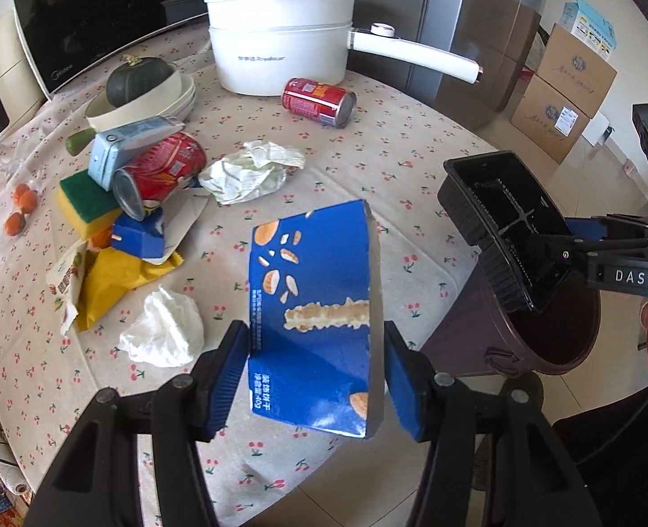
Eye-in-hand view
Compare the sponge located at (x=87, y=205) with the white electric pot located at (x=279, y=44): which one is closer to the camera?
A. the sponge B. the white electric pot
A. the sponge

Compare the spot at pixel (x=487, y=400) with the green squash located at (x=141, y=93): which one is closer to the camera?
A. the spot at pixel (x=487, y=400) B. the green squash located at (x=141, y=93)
A. the spot at pixel (x=487, y=400)

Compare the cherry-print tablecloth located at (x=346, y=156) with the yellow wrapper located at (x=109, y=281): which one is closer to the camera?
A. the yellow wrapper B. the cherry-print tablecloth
A. the yellow wrapper

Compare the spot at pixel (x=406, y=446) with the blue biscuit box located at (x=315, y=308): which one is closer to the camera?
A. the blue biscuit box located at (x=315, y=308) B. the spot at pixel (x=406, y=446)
A. the blue biscuit box located at (x=315, y=308)

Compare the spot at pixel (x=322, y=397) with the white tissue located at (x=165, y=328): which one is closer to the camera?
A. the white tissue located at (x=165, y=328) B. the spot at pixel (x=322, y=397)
B. the spot at pixel (x=322, y=397)

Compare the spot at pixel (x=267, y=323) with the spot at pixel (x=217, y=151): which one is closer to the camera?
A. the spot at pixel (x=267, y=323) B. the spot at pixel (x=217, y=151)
A. the spot at pixel (x=267, y=323)

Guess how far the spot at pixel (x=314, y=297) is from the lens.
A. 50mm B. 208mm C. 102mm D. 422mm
C. 102mm

